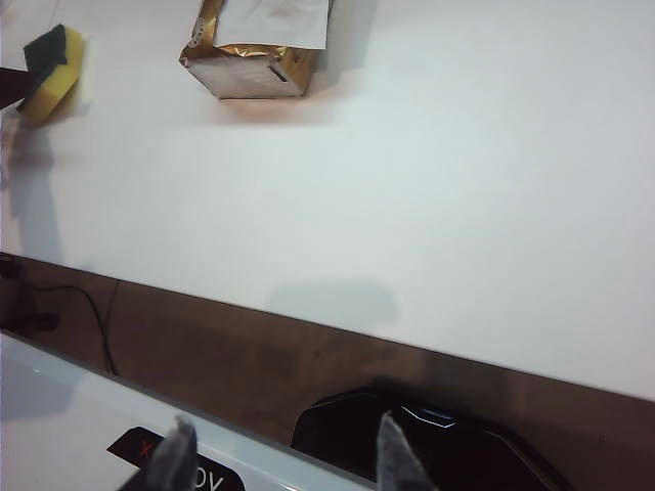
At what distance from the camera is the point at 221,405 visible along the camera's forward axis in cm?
127.6

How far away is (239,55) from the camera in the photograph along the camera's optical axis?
0.348m

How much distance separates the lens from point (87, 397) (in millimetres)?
410

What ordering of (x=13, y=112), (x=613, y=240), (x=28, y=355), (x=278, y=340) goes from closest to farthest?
(x=613, y=240) < (x=28, y=355) < (x=13, y=112) < (x=278, y=340)

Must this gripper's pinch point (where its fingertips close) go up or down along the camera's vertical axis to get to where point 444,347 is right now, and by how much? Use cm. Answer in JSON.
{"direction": "down", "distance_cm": 2.4}

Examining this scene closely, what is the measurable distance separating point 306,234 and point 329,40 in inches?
6.61

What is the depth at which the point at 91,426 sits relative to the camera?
0.396m

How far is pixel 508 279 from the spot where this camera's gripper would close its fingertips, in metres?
0.209

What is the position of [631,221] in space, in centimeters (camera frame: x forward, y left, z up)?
(25.1, -16.0, 1.2)

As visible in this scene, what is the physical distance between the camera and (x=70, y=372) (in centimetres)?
43.8

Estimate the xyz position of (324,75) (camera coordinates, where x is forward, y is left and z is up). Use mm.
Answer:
(379, 7, 137)

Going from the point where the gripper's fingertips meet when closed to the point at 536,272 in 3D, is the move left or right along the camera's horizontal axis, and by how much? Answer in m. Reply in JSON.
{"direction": "right", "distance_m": 0.125}

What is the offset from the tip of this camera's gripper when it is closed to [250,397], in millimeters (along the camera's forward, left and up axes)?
(1144, 212, -371)

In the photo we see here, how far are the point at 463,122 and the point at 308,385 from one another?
38.30 inches

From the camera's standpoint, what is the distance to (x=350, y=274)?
0.320 metres

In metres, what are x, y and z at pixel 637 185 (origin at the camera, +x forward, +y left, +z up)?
(0.254, -0.165, 0.032)

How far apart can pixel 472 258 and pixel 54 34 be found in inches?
21.84

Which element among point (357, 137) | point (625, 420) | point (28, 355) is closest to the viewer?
point (357, 137)

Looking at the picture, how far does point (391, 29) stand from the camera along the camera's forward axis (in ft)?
1.182

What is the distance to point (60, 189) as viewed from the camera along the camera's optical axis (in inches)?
20.03

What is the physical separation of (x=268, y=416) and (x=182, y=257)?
91.0cm

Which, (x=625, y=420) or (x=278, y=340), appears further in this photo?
(x=278, y=340)

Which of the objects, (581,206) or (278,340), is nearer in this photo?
(581,206)

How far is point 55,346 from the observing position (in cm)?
167.4

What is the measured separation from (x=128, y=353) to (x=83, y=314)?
0.289 meters

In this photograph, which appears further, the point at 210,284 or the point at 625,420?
the point at 625,420

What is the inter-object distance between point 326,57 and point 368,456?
0.760 metres
